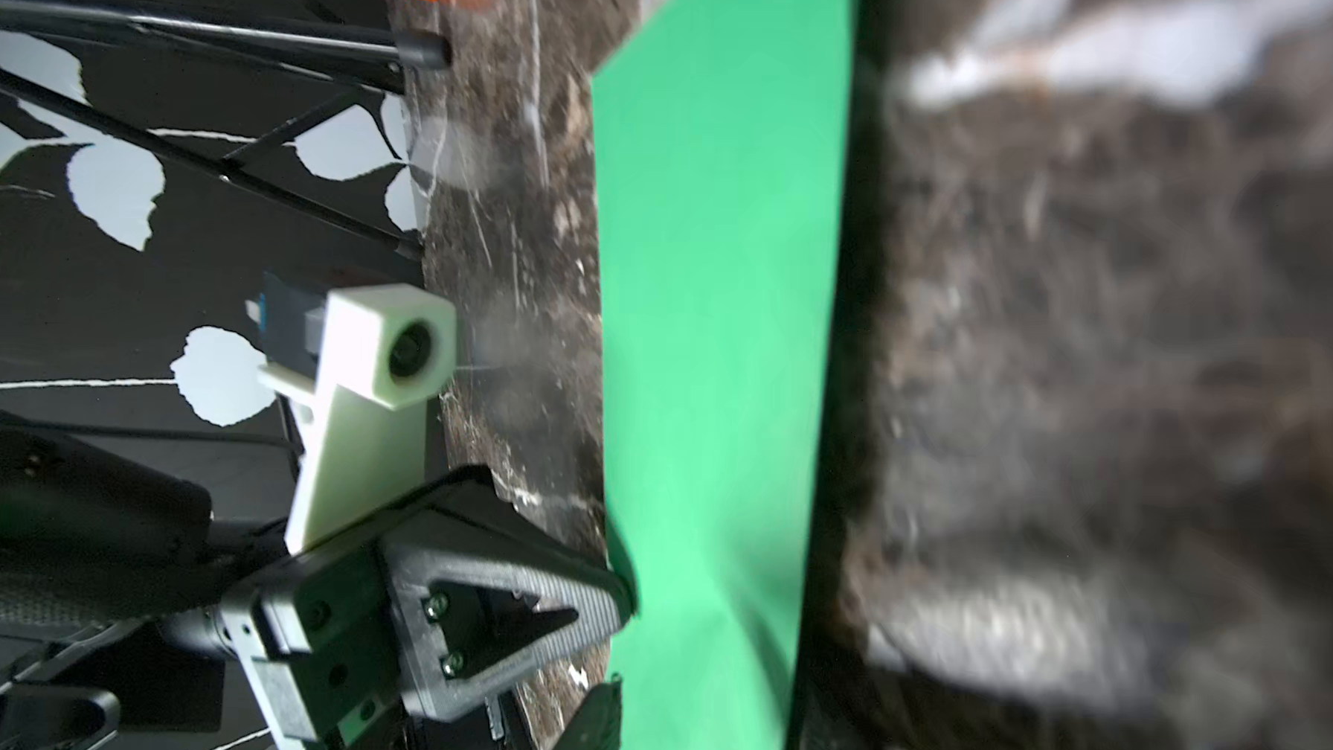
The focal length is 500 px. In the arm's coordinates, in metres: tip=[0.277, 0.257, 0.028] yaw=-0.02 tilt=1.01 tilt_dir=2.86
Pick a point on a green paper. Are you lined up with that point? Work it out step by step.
Green paper: at (721, 97)
Going straight down, the gripper lands at: (772, 666)
Error right in the picture ~ -0.015 m
Error up in the picture ~ 0.102 m
Picture right, in the arm's axes = (cos(yaw), sin(yaw)) = (cos(-0.02), sin(-0.02)) = (1.000, -0.020)
Picture up, in the arm's axes = (-sin(yaw), cos(yaw)) = (0.020, 1.000)
Move = error right * picture right + error up * picture up = -0.015 * (1.000, -0.020) + 0.102 * (0.020, 1.000) = (-0.013, 0.102) m
Goal = tip + move = (0.277, 0.257) + (-0.013, 0.102) = (0.264, 0.359) m
Distance to move = sqrt((-0.013)**2 + 0.102**2) = 0.103 m
Lined up (within 0.02 m)? 0.103 >= 0.02, so no
